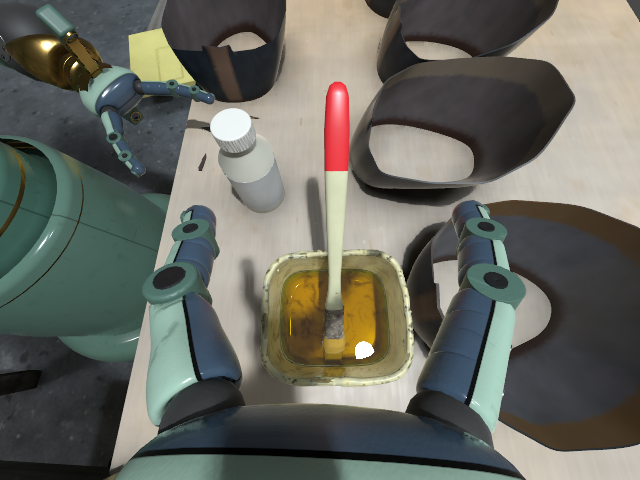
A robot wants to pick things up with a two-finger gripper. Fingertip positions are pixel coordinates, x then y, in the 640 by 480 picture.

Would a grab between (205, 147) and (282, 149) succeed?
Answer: Yes

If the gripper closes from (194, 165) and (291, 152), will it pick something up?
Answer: Yes

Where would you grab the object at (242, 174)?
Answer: [[210, 169], [279, 140]]

